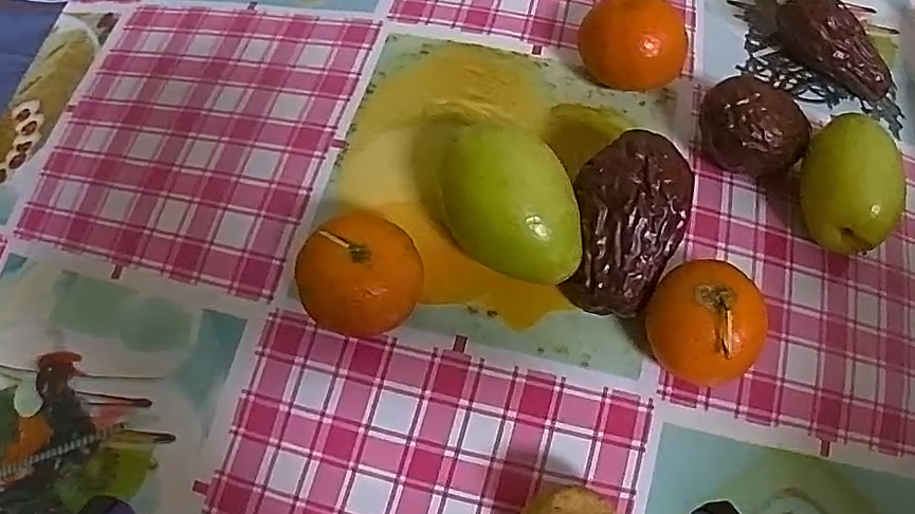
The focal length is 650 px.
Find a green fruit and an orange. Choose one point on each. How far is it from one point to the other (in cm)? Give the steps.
Green fruit: pixel (508, 199), depth ≈ 17.3 cm
Orange: pixel (632, 41), depth ≈ 19.3 cm
Difference across the image ≈ 7.5 cm
Depth difference = 19.3 − 17.3 = 2.0 cm
Straight-line distance = √(difference across the image² + depth difference²) = √(7.5² + 2.0²) = 7.8 cm
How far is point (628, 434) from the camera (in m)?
0.179
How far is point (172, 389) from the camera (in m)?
0.199
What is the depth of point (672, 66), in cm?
19.6
